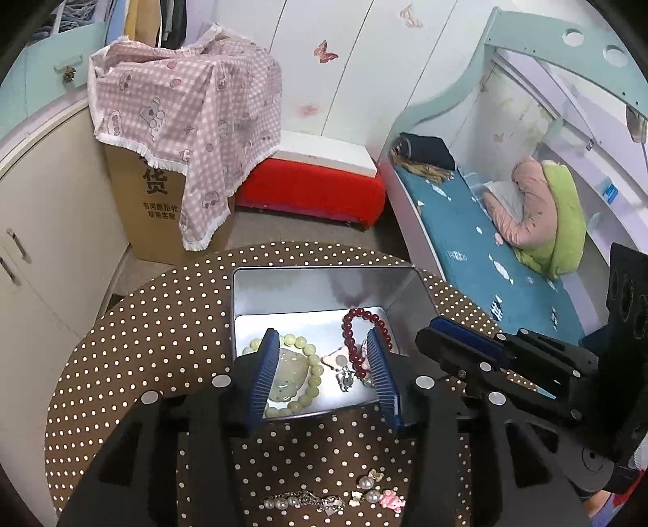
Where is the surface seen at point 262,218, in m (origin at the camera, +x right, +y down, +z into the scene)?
(-0.341, -0.291, 1.322)

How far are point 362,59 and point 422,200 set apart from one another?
2.692 ft

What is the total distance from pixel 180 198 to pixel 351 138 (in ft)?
3.42

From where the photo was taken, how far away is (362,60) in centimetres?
95.1

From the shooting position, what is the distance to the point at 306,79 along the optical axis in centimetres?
103.3

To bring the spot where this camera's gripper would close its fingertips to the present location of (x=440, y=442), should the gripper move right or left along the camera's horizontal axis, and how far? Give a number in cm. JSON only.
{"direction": "right", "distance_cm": 3.0}

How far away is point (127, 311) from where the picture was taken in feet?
0.56

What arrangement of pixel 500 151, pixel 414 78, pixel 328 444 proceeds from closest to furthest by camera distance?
pixel 328 444 < pixel 414 78 < pixel 500 151

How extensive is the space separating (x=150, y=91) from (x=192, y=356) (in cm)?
69.8

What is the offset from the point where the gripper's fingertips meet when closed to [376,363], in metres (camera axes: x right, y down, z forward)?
(0.022, 0.004, -0.032)

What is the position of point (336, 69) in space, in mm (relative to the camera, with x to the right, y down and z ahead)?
(59, -1055, 996)

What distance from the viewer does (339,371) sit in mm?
196

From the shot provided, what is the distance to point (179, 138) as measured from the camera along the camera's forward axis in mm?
513

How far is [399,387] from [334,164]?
3.979ft

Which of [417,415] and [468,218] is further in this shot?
[468,218]

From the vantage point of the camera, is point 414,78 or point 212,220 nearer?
point 212,220

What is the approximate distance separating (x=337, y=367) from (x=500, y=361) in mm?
126

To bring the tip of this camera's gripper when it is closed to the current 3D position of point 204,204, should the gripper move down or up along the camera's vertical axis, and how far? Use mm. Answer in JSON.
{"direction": "up", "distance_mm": 224}

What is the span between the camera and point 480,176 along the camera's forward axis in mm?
1452

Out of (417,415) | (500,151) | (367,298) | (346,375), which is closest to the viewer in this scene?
(417,415)

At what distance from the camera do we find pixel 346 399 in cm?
18.3

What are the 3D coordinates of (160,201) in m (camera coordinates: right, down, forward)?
(-0.591, -0.251, 0.735)

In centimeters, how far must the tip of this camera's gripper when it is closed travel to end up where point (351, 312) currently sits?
10.3

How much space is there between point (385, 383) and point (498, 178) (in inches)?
81.61

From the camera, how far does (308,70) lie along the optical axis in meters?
0.99

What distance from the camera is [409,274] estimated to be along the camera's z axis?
0.661 ft

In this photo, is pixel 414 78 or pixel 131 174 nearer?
pixel 131 174
